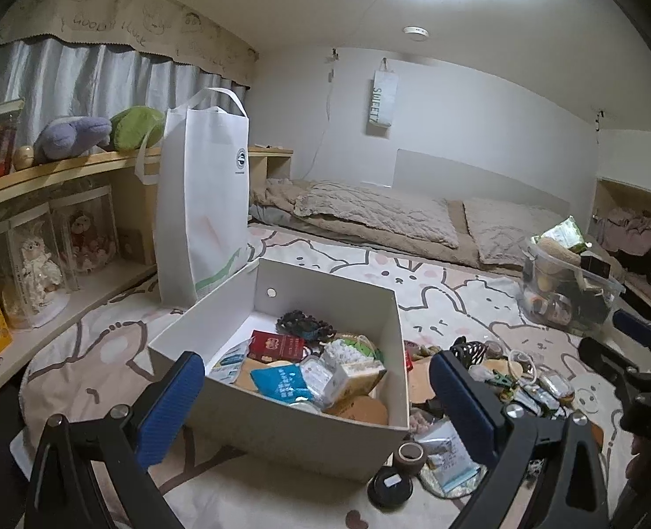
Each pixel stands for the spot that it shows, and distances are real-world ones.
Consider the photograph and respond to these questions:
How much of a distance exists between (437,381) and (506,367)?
0.423 metres

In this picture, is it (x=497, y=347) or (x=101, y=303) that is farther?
(x=497, y=347)

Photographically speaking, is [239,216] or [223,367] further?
[239,216]

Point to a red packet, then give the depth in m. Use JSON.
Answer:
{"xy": [275, 345], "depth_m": 0.410}

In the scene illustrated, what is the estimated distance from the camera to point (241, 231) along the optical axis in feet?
1.941

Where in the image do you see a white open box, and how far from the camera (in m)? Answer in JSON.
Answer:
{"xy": [238, 410], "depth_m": 0.212}

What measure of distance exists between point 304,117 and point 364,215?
735 millimetres

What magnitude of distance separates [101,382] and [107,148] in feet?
1.397

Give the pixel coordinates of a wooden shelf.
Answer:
[53,172]

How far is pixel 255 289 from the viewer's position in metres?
0.514

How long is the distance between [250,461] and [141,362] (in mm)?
222

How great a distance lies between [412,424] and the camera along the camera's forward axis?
0.285 m

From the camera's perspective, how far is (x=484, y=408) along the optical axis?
0.216 ft

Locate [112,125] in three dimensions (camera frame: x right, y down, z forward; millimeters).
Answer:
(-431, -295, 370)

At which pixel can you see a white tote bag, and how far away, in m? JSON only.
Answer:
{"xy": [202, 194], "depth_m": 0.436}

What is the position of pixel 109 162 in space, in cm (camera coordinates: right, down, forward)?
(-41.0, -20.4, 36.7)

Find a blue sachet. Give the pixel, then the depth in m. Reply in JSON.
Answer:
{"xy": [283, 381], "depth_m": 0.310}

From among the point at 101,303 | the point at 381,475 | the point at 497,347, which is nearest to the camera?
the point at 381,475

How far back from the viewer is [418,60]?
1.068m

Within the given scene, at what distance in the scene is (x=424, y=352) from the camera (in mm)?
423

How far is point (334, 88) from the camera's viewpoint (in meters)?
1.229

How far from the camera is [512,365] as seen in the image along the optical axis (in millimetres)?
373
